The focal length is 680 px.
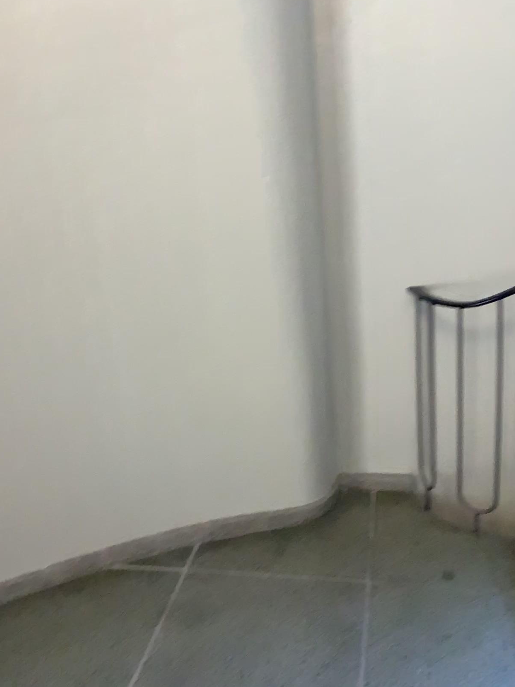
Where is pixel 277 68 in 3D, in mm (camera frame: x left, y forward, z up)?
(-71, 2364, 944)

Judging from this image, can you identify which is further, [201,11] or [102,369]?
[102,369]

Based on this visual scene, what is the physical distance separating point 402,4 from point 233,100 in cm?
73

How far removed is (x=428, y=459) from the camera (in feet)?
9.67

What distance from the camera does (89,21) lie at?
2.15m

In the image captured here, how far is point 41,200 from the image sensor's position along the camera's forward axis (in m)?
2.23

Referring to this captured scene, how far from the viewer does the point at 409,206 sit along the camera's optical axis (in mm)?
2662

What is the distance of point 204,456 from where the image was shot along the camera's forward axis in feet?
8.76

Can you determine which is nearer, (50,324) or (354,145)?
(50,324)

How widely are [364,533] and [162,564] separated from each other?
2.65ft

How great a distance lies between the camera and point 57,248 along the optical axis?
229 centimetres

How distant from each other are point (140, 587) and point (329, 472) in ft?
3.21

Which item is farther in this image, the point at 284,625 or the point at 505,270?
the point at 505,270

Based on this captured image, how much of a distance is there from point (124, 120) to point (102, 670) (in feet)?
5.77

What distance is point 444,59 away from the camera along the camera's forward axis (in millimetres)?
2486

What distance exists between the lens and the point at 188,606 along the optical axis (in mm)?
2348

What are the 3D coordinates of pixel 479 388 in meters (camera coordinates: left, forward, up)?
(-0.92, 2.83, -0.19)

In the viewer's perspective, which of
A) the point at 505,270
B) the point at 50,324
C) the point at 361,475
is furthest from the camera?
the point at 361,475

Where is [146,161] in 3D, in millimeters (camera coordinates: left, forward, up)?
(375, 2313, 616)

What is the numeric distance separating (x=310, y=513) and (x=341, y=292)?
3.06 ft

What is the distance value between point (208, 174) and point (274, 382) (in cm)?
82

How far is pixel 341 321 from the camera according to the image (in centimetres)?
286

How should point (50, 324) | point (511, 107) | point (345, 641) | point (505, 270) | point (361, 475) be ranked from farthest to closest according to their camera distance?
point (361, 475), point (505, 270), point (511, 107), point (50, 324), point (345, 641)
